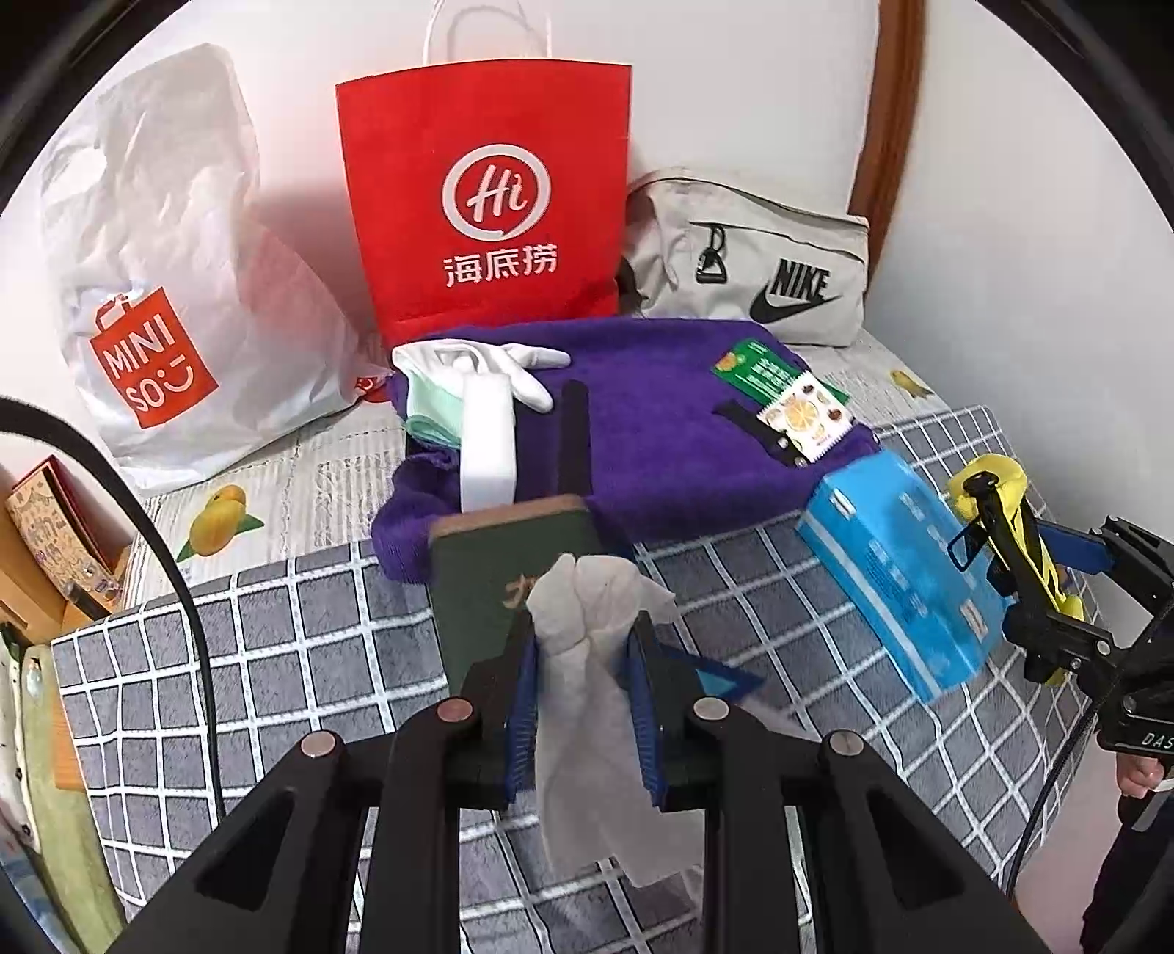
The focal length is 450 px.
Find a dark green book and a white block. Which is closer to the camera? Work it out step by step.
Dark green book: at (491, 580), depth ≈ 18.6 cm
White block: at (488, 439), depth ≈ 24.0 cm
Comparison: 18.6 < 24.0
Answer: dark green book
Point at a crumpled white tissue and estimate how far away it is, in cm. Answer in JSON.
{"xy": [593, 660], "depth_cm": 10.6}
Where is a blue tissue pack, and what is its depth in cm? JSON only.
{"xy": [896, 580], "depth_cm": 21.2}
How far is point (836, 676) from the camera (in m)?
0.222
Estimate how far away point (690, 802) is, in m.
0.062
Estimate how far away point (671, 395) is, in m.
0.368
